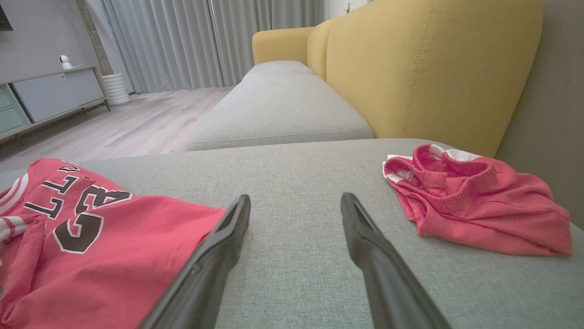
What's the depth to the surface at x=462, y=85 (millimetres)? 493 millimetres
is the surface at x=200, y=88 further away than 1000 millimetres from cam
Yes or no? Yes
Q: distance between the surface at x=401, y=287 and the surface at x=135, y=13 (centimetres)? 443.1 centimetres
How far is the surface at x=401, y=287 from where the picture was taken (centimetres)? 6.4 centimetres
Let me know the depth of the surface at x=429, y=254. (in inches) 8.2 inches
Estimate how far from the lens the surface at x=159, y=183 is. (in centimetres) 32.6 centimetres
